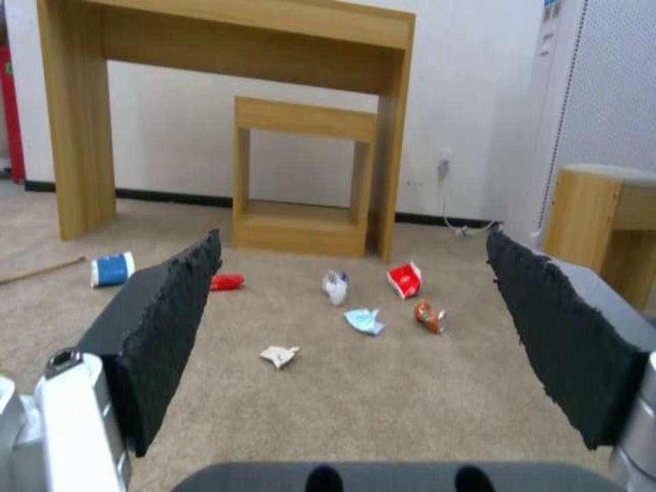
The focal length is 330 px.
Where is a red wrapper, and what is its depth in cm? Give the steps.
Pixel: (404, 277)
Endpoints: (400, 265), (412, 296)
Apparent span = sqrt((412 - 400)^2 + (296 - 265)^2) = 33 px
Actual span: about 12.9 cm
Depth = focal length * actual span / apparent span = 330 * 12.9 / 33 = 129.0 cm
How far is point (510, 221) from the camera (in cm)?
176.1
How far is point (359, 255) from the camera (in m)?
1.450
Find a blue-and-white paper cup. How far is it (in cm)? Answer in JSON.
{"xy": [110, 270], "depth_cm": 100.8}
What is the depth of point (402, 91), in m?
1.299
